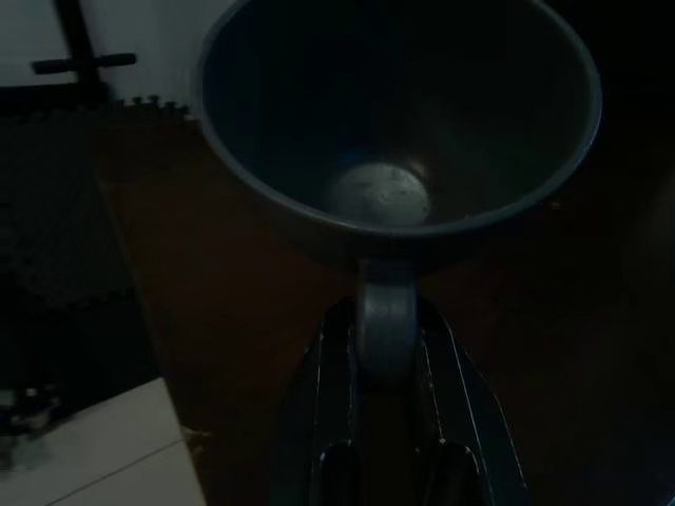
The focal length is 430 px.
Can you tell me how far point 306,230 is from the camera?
0.086 meters

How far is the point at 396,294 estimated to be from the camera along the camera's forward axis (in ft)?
0.280

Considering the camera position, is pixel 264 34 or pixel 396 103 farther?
pixel 396 103

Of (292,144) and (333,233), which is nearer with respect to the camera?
(333,233)

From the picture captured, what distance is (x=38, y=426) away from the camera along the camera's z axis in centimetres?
83.9

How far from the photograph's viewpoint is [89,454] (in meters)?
0.843

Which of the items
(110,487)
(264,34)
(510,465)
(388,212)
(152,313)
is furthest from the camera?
(110,487)

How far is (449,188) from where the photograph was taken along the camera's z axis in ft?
0.498

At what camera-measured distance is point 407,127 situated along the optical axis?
159mm

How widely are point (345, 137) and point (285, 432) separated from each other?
115 millimetres

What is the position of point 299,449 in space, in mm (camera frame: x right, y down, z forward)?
(-7, 31, 67)

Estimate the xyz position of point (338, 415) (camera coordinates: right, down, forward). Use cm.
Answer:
(-0.1, 2.7, 7.1)

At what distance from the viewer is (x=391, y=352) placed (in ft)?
0.275

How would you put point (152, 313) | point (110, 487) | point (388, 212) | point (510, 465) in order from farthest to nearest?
point (110, 487) → point (152, 313) → point (388, 212) → point (510, 465)

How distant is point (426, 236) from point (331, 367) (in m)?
0.030

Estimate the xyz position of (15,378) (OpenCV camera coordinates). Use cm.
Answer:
(-64.0, 25.2, 83.7)

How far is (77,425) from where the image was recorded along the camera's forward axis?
87.7 cm

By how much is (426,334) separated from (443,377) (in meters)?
0.012

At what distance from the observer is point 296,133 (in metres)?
0.147

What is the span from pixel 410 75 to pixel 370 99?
1.6 cm

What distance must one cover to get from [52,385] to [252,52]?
1.002 meters

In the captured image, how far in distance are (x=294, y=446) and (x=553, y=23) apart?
0.365 ft

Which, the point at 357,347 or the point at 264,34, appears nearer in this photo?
the point at 357,347
